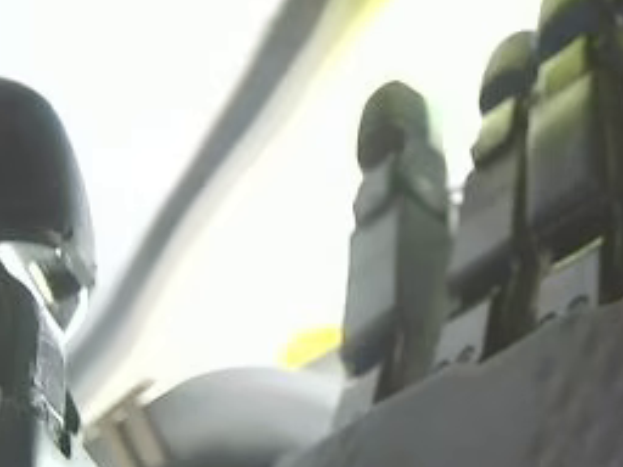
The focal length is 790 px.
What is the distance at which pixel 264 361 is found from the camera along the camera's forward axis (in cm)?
54.2

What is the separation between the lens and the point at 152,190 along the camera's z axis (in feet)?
0.88

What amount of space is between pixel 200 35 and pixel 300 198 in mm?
125

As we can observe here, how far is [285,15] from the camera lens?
21.0 centimetres

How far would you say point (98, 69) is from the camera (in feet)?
0.65

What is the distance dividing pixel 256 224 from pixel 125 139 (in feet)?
0.32

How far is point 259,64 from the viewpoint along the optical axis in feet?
0.74

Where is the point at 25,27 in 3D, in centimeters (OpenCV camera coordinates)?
(-6.1, -4.4, 17.7)

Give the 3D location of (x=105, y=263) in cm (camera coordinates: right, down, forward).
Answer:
(-7.5, 1.1, 30.3)

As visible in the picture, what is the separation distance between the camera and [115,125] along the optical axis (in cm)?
22.5

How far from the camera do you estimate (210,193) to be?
278 millimetres

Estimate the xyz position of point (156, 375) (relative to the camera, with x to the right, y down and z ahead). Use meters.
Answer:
(-0.082, 0.077, 0.443)

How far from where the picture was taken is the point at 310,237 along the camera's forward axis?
36.8 cm

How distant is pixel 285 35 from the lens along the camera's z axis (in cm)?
21.7

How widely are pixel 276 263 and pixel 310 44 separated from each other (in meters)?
0.17
